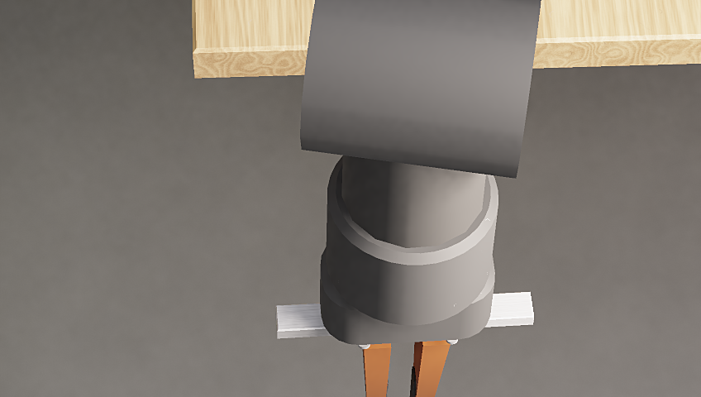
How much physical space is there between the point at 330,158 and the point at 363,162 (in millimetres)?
1135

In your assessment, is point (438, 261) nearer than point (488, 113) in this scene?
No

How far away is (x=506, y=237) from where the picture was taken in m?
1.904

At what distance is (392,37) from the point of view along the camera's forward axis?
2.470 ft

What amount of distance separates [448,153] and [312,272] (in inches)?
44.20

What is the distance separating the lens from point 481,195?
827mm

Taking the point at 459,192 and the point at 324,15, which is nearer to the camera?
the point at 324,15

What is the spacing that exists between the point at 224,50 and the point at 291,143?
2.249ft

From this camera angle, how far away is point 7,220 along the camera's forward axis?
190.4 centimetres

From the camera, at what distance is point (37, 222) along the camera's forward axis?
1903mm

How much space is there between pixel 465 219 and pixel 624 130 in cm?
114.7

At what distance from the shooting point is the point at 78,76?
6.460 feet

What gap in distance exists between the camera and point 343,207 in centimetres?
83.6

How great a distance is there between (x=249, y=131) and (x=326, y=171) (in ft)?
0.248

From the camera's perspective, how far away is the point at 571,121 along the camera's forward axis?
1.956 meters

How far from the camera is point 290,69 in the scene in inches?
50.27

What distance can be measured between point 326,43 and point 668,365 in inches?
45.02

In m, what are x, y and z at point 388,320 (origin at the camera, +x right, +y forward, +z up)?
(0.014, 0.855, -0.045)

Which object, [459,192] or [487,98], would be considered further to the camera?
[459,192]

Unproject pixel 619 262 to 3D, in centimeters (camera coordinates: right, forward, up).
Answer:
(21.9, 189.5, -5.2)

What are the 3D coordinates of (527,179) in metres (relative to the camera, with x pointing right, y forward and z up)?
(0.147, 1.929, 0.015)
